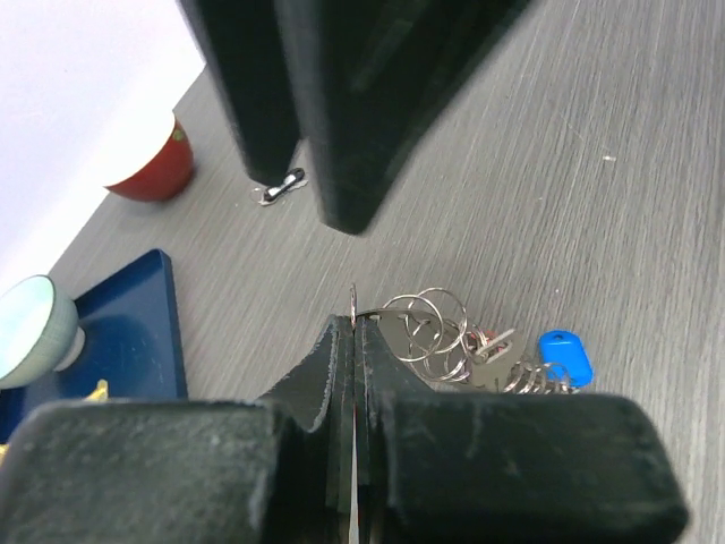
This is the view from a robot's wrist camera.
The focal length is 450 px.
**Can you tell me whether the spot at pixel (164, 254) or the spot at pixel (600, 149) is closer to the camera?**
The spot at pixel (600, 149).

**Can you tell me whether the spot at pixel (528, 37) or the spot at pixel (342, 305) is closer to the camera?**
The spot at pixel (342, 305).

**Can you tell me whether the spot at pixel (165, 155) or the spot at pixel (534, 178) is closer to the camera?**
The spot at pixel (534, 178).

**Quick check: how far is the spot at pixel (165, 155) from the spot at pixel (342, 305)?**
282 millimetres.

**How far is the spot at pixel (164, 254) away from the spot at pixel (528, 37)?**
412 millimetres.

**From this vantage point, how far off is the spot at pixel (506, 400)?**
35 millimetres.

